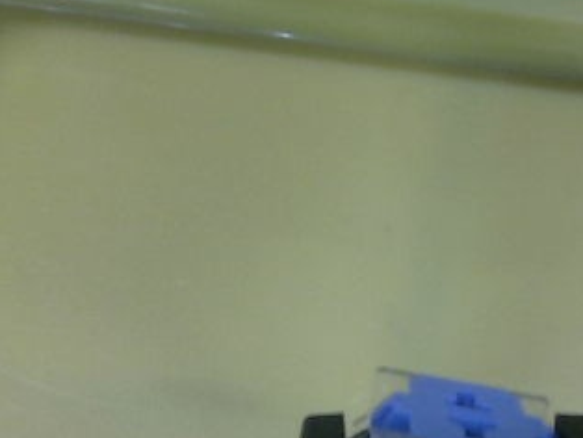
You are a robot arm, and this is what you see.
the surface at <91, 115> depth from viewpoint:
7.6 in
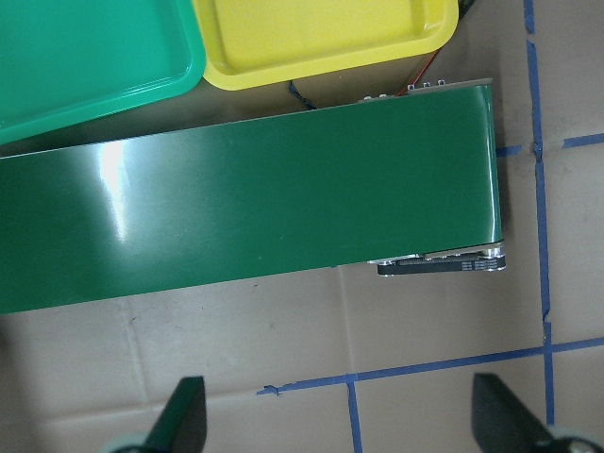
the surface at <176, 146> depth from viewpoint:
15.8 in
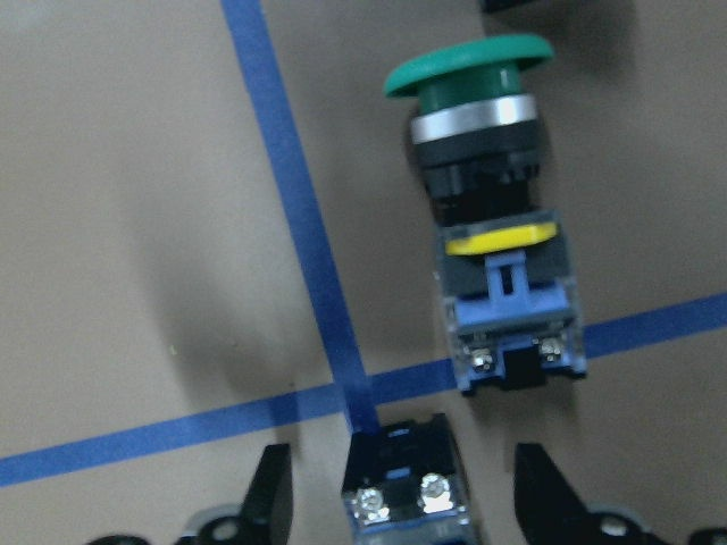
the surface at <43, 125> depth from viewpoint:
5.9 in
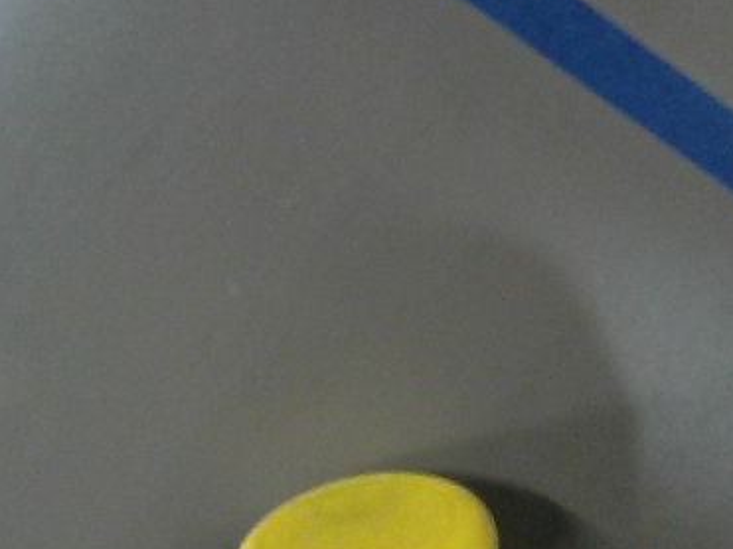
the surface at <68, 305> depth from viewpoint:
5.8 in
